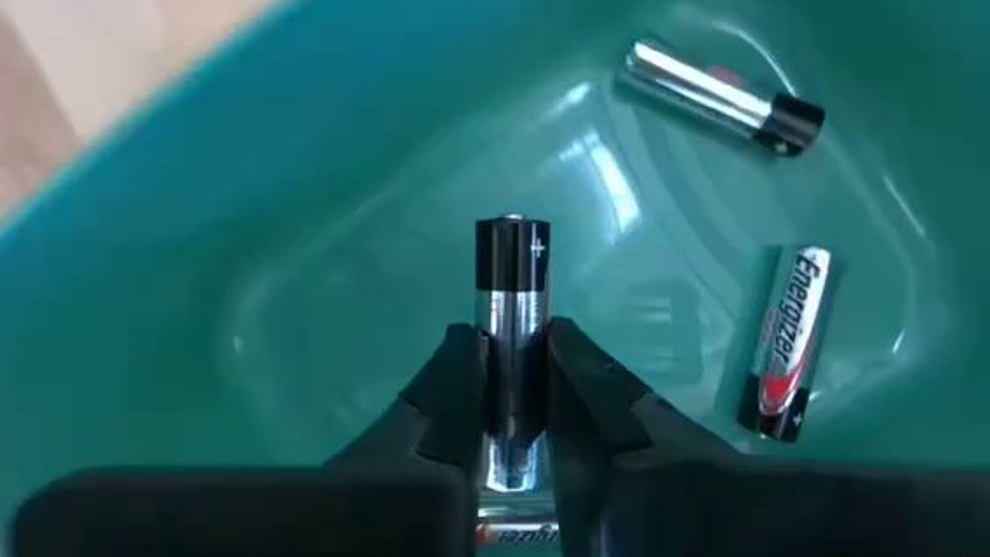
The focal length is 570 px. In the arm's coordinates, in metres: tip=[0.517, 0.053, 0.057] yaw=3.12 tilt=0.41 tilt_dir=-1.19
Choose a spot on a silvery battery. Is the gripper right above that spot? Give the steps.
Silvery battery: pixel (783, 371)
Spot straight below the gripper: (491, 354)
Error right in the image ≈ 0.070 m
Error up in the image ≈ -0.009 m
Image right, in the arm's axes = (cos(yaw), sin(yaw)) = (cos(3.12), sin(3.12)) = (-1.000, 0.022)
Image up, in the arm's axes = (-sin(yaw), cos(yaw)) = (-0.022, -1.000)
Move = error right × image right + error up × image up = 0.070 × (-1.000, 0.022) + (-0.009) × (-0.022, -1.000) = (-0.070, 0.011) m
Goal = tip + move = (0.517, 0.053) + (-0.070, 0.011) = (0.447, 0.064) m
Length of the move = √((-0.070)² + 0.011²) = 0.071 m
Lined up (within 0.02 m)? 0.071 ≥ 0.02, so no
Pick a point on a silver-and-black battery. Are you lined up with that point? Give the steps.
Silver-and-black battery: pixel (512, 237)
Spot straight below the gripper: (491, 354)
Error right in the image ≈ 0.005 m
Error up in the image ≈ 0.022 m
Image right, in the arm's axes = (cos(yaw), sin(yaw)) = (cos(3.12), sin(3.12)) = (-1.000, 0.022)
Image up, in the arm's axes = (-sin(yaw), cos(yaw)) = (-0.022, -1.000)
Move = error right × image right + error up × image up = 0.005 × (-1.000, 0.022) + 0.022 × (-0.022, -1.000) = (-0.005, -0.022) m
Goal = tip + move = (0.517, 0.053) + (-0.005, -0.022) = (0.512, 0.031) m
Length of the move = √((-0.005)² + (-0.022)²) = 0.023 m
Lined up (within 0.02 m)? 0.023 ≥ 0.02, so no
